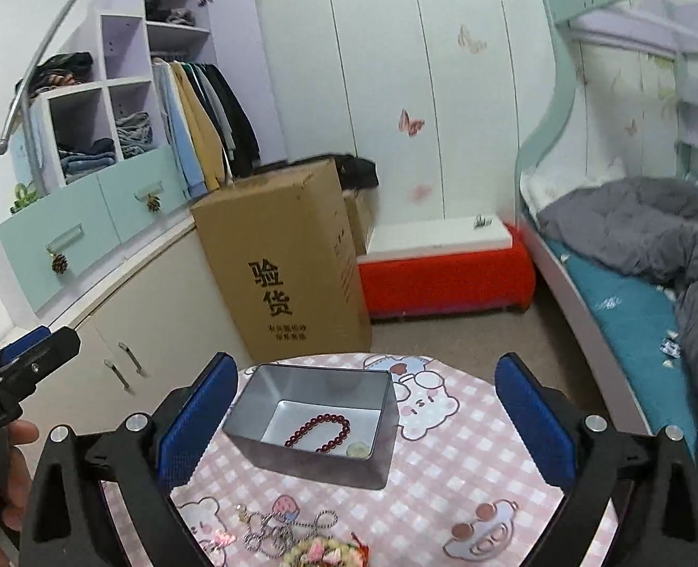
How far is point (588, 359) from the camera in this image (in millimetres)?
747

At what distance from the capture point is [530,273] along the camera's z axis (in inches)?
49.13

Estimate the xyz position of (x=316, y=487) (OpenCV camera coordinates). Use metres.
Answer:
(-0.033, 0.195, 0.262)

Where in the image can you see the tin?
[261,435]

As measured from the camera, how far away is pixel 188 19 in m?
0.994

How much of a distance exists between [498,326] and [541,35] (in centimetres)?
141.4

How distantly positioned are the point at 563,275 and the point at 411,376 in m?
0.899

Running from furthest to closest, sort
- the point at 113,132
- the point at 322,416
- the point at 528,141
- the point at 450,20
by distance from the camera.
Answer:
1. the point at 528,141
2. the point at 450,20
3. the point at 113,132
4. the point at 322,416

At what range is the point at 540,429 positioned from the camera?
0.232 feet

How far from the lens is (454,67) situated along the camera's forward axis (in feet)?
3.780

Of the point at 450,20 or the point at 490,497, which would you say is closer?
the point at 490,497

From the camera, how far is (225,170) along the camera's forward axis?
119.2cm

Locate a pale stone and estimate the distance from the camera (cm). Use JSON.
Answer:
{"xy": [357, 449], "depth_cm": 28.6}

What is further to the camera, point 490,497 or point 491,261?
point 491,261

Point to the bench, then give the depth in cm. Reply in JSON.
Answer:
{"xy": [476, 479], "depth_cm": 23.2}

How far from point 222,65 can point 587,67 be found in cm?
178.7

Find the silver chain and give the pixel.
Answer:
(283, 531)

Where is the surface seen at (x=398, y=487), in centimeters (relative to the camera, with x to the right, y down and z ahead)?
(4.2, 18.5, 24.7)

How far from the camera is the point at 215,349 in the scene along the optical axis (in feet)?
3.586

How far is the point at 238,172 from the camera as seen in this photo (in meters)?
1.308

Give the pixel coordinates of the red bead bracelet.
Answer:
[322,432]

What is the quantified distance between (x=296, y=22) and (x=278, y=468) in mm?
1660
